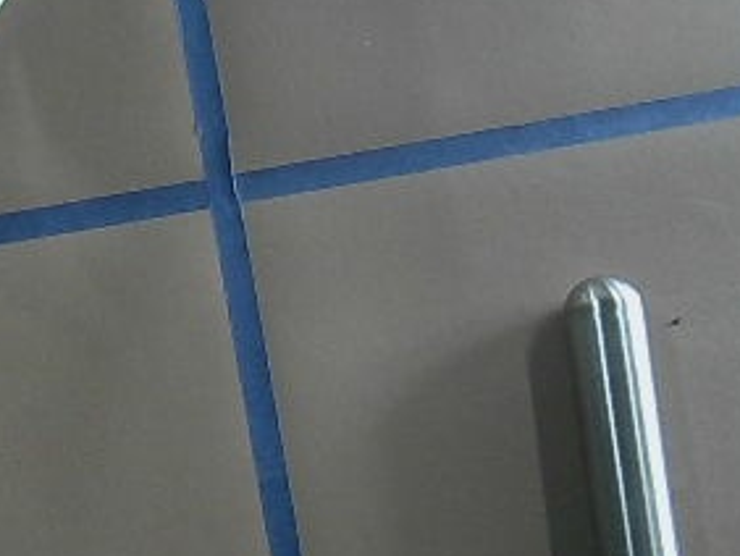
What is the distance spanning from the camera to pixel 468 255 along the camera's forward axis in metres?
0.397

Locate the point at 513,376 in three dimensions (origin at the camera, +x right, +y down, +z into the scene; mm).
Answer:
(45, 32, 394)

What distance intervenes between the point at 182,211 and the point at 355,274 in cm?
5.9

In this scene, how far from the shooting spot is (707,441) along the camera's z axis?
1.301 ft

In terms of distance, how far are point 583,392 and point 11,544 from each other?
0.611 feet

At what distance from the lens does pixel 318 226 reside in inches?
15.51

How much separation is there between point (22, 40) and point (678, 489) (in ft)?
0.837

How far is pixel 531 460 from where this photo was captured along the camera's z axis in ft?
1.284

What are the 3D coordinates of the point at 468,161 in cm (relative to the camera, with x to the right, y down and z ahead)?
(3.1, -3.7, 40.1)

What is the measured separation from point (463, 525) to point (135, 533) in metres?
0.104

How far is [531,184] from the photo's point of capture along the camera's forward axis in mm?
401

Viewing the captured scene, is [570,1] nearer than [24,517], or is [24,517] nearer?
[24,517]

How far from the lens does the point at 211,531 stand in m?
0.381

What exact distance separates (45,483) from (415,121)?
6.54 inches

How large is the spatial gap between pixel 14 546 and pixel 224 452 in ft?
0.239

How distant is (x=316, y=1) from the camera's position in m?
0.401

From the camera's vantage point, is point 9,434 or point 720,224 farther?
point 720,224

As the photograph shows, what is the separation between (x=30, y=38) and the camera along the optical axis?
1.289 ft

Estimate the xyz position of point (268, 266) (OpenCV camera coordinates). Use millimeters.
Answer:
(-32, -4, 391)

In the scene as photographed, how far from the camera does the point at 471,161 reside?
40.1cm
